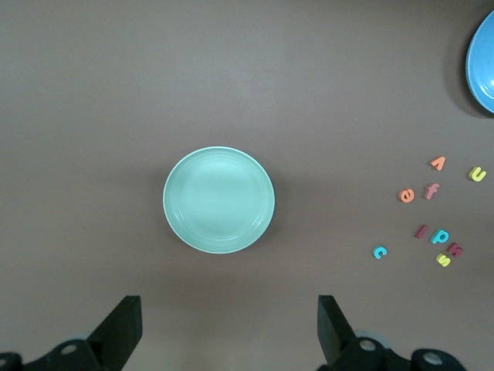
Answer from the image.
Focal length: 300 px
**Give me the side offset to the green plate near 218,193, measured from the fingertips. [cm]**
Left by 4.6 cm.

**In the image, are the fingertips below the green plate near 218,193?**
Yes.

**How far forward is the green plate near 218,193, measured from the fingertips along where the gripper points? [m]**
Approximately 0.387 m.

